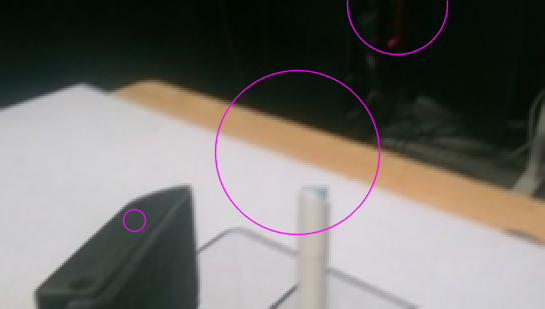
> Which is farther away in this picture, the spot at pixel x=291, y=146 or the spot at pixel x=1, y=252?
The spot at pixel x=291, y=146
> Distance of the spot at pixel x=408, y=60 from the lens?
2.1 meters
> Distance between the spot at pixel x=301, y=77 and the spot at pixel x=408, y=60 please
0.7 meters
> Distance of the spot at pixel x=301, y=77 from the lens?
1.7 meters
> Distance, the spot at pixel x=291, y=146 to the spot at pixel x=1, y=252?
0.3 meters
